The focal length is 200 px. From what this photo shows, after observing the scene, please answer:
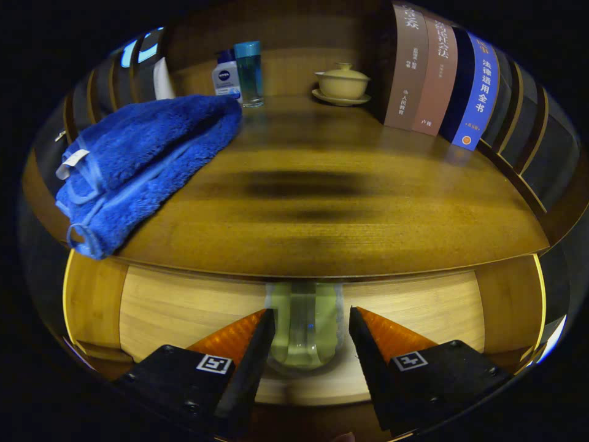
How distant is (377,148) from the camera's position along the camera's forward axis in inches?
6.29

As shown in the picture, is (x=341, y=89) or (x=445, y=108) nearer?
(x=445, y=108)

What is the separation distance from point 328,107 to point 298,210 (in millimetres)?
217

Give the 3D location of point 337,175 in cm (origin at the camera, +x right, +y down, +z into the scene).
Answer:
(2.9, -3.6, 13.5)

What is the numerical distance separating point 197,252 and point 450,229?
0.152 meters

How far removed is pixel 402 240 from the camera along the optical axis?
97mm

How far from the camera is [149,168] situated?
0.111 meters

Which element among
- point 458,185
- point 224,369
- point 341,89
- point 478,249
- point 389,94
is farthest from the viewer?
point 341,89

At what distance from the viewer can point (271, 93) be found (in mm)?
291

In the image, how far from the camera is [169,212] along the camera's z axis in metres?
0.121

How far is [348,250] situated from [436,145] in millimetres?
194

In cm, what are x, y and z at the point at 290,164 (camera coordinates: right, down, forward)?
(-0.4, -4.9, 14.6)

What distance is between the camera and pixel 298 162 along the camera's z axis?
0.484ft

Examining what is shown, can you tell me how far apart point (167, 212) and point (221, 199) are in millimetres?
43

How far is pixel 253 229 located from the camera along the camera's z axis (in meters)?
0.108

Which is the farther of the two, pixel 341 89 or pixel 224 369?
pixel 341 89

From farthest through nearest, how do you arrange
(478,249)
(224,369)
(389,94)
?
(389,94), (478,249), (224,369)

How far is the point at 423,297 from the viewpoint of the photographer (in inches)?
6.37

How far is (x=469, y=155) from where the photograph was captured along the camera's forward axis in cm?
16.4

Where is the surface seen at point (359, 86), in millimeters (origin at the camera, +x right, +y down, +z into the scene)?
(81, -209, 199)

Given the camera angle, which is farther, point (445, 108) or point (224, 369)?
point (445, 108)

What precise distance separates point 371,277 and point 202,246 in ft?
0.297

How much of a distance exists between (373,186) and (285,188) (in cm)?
5.9
